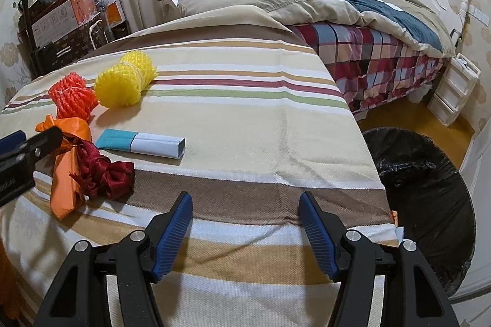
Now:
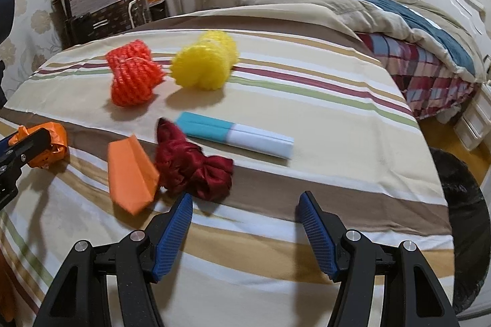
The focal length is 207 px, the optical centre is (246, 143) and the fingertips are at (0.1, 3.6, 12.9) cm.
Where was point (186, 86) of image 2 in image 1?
[109, 106]
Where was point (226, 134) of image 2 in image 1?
[131, 143]
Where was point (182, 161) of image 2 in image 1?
[92, 170]
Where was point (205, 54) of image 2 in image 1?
[115, 76]
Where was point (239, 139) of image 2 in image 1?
[139, 146]
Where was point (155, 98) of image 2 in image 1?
[92, 119]
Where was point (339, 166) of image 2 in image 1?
[230, 160]
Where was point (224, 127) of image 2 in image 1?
[130, 137]
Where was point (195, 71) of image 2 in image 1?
[113, 92]
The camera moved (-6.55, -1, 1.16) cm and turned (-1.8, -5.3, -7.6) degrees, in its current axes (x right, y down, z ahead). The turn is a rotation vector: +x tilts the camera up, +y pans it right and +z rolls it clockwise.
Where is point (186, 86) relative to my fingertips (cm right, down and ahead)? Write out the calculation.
In image 1: (109, 106)
Lens distortion: too large to triangulate
Depth ≈ 18.3 cm
Right of the camera ≈ -5.6 cm
Down from the camera ≈ -5.4 cm
Offset = (right, down, depth) - fingertips = (-5.6, -5.4, 18.3) - (0.1, 3.6, 12.9) = (-5.7, -9.0, 5.4) cm
Between the fingers? no
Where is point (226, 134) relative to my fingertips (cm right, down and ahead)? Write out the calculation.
In image 1: (131, 143)
Lens distortion: too large to triangulate
Depth ≈ 14.7 cm
Right of the camera = (x - centre x) * depth / focal length = (226 - 246) * 14.7 / 207 = -1.4 cm
Down from the camera = (y - centre y) * depth / focal length = (134 - 143) * 14.7 / 207 = -0.6 cm
Offset = (right, down, depth) - fingertips = (-1.4, -0.6, 14.7) - (0.1, 3.6, 12.9) = (-1.5, -4.2, 1.8) cm
Between the fingers? no
